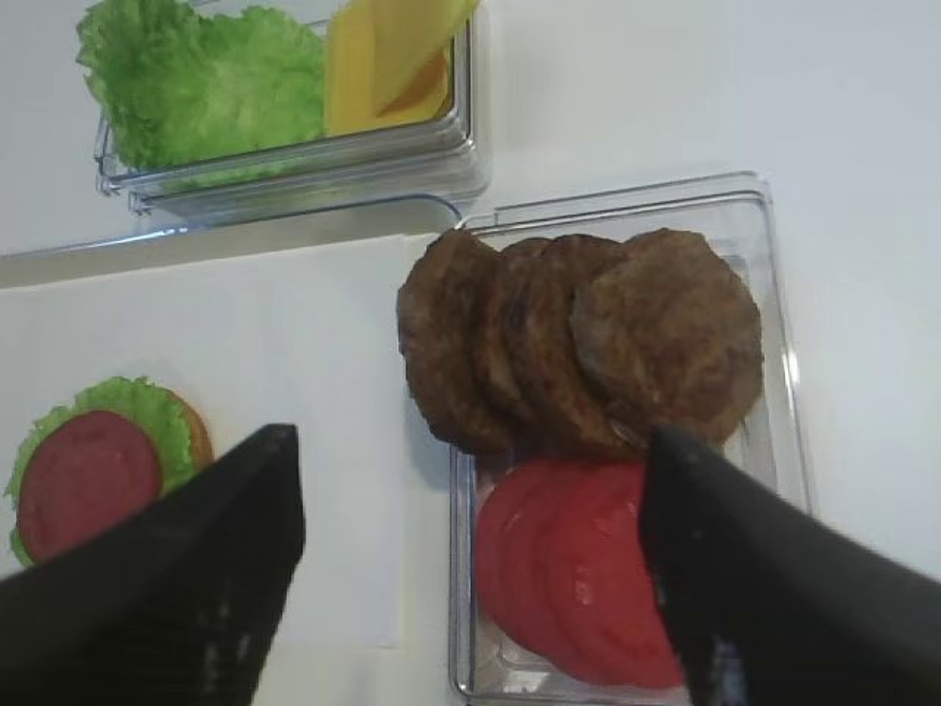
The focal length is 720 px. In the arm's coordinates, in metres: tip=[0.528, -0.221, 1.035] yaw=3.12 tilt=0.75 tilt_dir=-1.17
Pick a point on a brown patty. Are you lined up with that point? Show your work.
Brown patty: pixel (438, 293)
Going straight down, the gripper lands at: (637, 520)
Gap right in the picture: about -0.061 m
Gap up in the picture: about 0.082 m
Picture right, in the arm's axes = (cos(yaw), sin(yaw)) = (cos(3.12), sin(3.12)) = (-1.000, 0.022)
Picture up, in the arm's axes = (-sin(yaw), cos(yaw)) = (-0.022, -1.000)
Move = gap right * picture right + gap up * picture up = -0.061 * (-1.000, 0.022) + 0.082 * (-0.022, -1.000) = (0.059, -0.083) m
New position = tip + move = (0.528, -0.221) + (0.059, -0.083) = (0.587, -0.304) m
Length of the move = sqrt(0.059^2 + (-0.083)^2) = 0.102 m
Lined up (within 0.02 m)? 0.102 >= 0.02, so no
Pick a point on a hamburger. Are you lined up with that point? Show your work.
Hamburger: pixel (106, 455)
Going straight down, the gripper lands at: (637, 520)
Gap right in the picture: about -0.254 m
Gap up in the picture: about 0.031 m
Picture right, in the arm's axes = (cos(yaw), sin(yaw)) = (cos(3.12), sin(3.12)) = (-1.000, 0.022)
Picture up, in the arm's axes = (-sin(yaw), cos(yaw)) = (-0.022, -1.000)
Move = gap right * picture right + gap up * picture up = -0.254 * (-1.000, 0.022) + 0.031 * (-0.022, -1.000) = (0.253, -0.037) m
New position = tip + move = (0.528, -0.221) + (0.253, -0.037) = (0.781, -0.258) m
Length of the move = sqrt(0.253^2 + (-0.037)^2) = 0.256 m
Lined up (within 0.02 m)? 0.256 >= 0.02, so no
